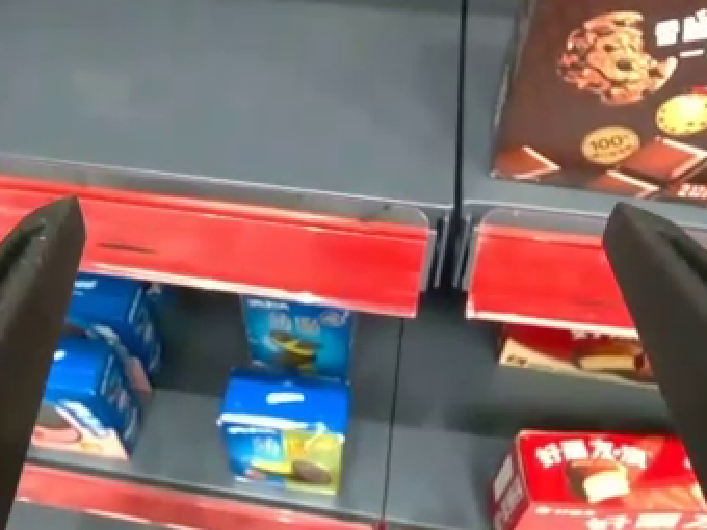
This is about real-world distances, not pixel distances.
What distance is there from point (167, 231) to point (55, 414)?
305mm

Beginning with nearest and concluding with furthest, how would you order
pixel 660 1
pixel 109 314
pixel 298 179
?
pixel 660 1 → pixel 298 179 → pixel 109 314

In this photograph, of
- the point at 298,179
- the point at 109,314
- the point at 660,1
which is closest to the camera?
the point at 660,1

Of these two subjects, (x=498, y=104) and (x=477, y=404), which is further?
(x=477, y=404)

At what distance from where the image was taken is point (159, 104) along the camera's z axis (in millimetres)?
318

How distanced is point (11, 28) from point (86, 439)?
34.6cm

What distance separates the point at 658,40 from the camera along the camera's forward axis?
0.225 meters

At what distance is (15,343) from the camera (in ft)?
0.298

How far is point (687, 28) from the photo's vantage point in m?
0.220

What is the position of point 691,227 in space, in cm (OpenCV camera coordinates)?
(13.2, -1.5, 27.6)

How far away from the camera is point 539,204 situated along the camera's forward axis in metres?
0.281

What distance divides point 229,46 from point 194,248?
11.8 cm

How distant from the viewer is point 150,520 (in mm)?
610

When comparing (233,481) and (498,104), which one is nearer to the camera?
(498,104)

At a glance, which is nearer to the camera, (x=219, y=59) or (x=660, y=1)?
(x=660, y=1)

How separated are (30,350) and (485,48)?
1.033ft

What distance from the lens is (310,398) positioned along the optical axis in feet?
1.733

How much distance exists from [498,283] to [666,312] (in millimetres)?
183

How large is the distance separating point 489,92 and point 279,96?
0.340 feet

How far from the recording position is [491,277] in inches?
11.39

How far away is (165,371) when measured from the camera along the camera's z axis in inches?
25.37

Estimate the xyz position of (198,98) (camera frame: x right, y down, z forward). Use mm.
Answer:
(-75, -81, 322)

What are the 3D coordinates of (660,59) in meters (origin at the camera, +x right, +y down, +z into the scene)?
(0.102, -0.069, 0.231)
